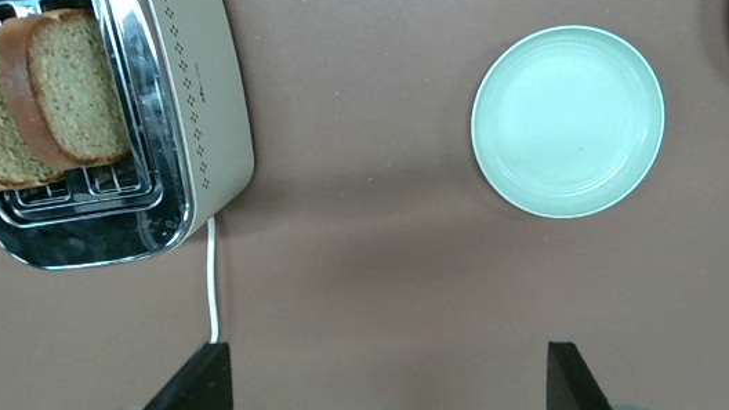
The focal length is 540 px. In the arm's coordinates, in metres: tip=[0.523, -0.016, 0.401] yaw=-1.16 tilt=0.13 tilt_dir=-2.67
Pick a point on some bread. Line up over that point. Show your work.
Bread: pixel (64, 97)
Going straight down, the gripper lands at: (413, 124)
Gap right in the image ~ -0.222 m
Gap up in the image ~ 0.059 m
Image right, in the arm's axes = (cos(yaw), sin(yaw)) = (cos(-1.16), sin(-1.16)) = (0.399, -0.917)
Image up, in the arm's axes = (-sin(yaw), cos(yaw)) = (0.917, 0.399)
Move = gap right * image right + gap up * image up = -0.222 * (0.399, -0.917) + 0.059 * (0.917, 0.399) = (-0.034, 0.227) m
New position = tip + move = (0.523, -0.016) + (-0.034, 0.227) = (0.489, 0.211) m
Distance to move = sqrt((-0.034)**2 + 0.227**2) = 0.230 m
Lined up to begin with (within 0.02 m)? 0.230 >= 0.02, so no
